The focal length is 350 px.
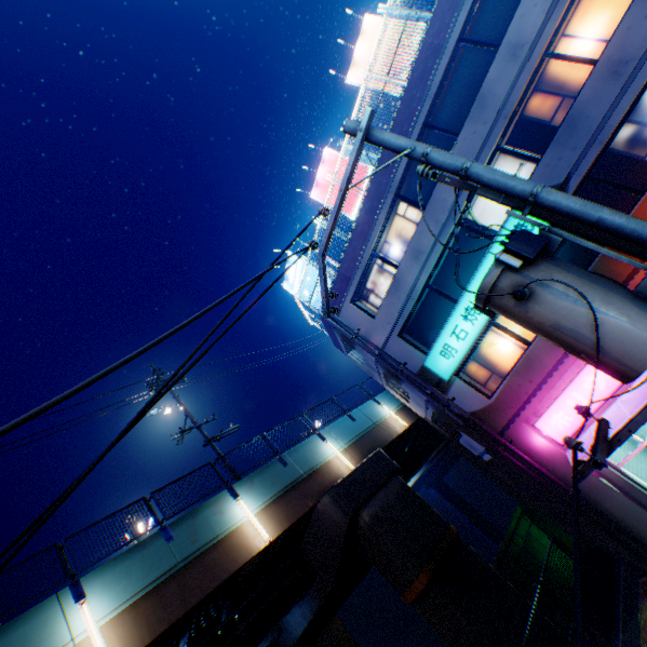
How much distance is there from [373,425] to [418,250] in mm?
9714

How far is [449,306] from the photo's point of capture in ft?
48.6

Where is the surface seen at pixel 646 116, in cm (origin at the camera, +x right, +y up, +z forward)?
(932, 597, 1008)

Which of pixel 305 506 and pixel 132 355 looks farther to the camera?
pixel 305 506

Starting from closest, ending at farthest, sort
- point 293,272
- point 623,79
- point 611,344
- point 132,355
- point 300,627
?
point 132,355 → point 611,344 → point 623,79 → point 300,627 → point 293,272

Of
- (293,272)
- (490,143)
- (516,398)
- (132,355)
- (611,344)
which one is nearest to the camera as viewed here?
(132,355)

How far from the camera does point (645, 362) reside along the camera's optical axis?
304cm

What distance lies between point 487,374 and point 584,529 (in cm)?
648

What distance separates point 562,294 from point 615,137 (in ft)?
36.4

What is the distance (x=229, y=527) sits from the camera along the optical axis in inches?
474

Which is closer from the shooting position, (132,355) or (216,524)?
(132,355)

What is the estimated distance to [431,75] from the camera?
13.1 meters

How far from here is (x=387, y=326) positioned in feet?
53.3

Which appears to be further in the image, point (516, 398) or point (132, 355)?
point (516, 398)

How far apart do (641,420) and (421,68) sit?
1455cm

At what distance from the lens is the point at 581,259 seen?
11.6m

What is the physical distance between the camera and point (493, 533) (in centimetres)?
5184

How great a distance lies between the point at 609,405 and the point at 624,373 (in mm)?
11196

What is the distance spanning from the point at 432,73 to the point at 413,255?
6.67m

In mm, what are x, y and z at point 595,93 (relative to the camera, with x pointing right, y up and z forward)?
(7975, 6730, 10236)

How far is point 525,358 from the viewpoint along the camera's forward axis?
41.5 ft

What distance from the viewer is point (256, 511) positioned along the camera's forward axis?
1282cm

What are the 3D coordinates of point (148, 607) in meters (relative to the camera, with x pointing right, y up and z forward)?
(-4.91, -7.97, 9.59)
